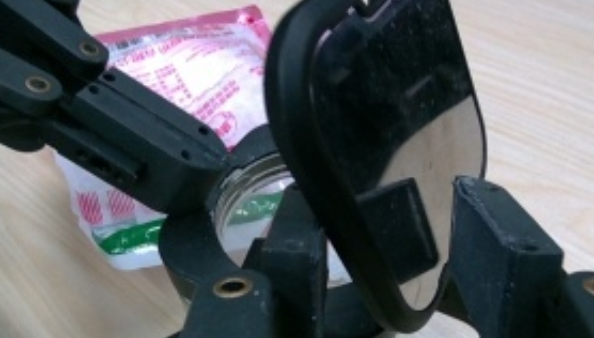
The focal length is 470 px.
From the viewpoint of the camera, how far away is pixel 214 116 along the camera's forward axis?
262mm

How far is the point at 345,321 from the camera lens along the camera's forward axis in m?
0.110

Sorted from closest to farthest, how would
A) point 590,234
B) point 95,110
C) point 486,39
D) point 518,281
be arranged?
point 518,281 → point 95,110 → point 590,234 → point 486,39

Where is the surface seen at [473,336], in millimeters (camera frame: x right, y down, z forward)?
(77, 73, 192)

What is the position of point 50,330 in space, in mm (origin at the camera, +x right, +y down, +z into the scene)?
(-104, 69, 206)

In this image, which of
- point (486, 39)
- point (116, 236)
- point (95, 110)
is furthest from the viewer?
point (486, 39)

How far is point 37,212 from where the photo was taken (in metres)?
0.254

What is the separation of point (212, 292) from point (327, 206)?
23mm

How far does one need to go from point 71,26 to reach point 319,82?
0.089 metres

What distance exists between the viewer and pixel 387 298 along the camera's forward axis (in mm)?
89

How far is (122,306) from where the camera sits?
21.2cm

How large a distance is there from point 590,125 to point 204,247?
0.282 m

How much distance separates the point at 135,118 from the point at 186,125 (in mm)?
13

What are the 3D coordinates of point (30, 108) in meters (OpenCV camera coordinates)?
(-0.060, -0.014, 0.113)

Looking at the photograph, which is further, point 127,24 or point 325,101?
point 127,24

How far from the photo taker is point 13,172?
27.7 centimetres

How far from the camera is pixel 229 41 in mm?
303

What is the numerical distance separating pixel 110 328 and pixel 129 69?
15.9 centimetres

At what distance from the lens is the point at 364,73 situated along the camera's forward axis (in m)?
0.080

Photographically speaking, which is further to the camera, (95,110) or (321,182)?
(95,110)

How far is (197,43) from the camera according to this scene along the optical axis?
0.991 feet

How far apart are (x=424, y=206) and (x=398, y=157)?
0.015 m

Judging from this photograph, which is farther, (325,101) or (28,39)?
(28,39)
